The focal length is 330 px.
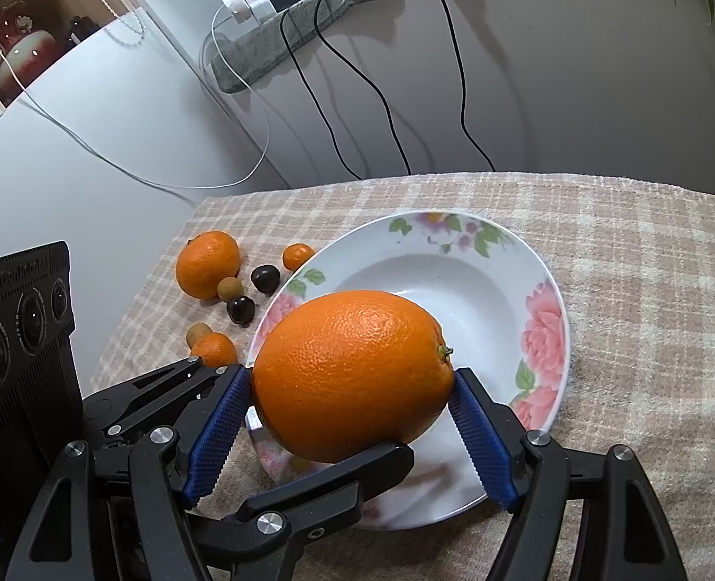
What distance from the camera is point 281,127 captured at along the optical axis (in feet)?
1.726

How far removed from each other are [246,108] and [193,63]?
5.74 inches

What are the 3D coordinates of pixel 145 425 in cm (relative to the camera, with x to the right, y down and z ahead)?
(-8.9, 5.8, 10.8)

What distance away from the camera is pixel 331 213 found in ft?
0.997

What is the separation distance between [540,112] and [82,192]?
2.123ft

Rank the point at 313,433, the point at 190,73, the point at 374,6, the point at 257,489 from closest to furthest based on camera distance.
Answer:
1. the point at 313,433
2. the point at 257,489
3. the point at 374,6
4. the point at 190,73

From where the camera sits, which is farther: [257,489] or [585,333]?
[257,489]

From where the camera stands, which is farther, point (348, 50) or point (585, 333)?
point (348, 50)

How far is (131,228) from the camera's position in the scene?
42.5cm

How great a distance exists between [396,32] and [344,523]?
17.42 inches

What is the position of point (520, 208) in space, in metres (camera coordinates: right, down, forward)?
(0.117, -0.058, 0.208)

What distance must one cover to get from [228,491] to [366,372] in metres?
0.165

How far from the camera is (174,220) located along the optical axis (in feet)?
1.604

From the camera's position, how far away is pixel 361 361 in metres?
0.094

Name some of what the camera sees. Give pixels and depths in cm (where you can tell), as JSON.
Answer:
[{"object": "checked tablecloth", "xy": [651, 280]}, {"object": "orange", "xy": [353, 375], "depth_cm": 9.3}, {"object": "big tangerine", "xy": [208, 264], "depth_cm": 28.5}]

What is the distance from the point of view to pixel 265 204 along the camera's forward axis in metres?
0.375

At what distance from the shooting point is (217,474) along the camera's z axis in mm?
75

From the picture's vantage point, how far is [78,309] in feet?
1.192
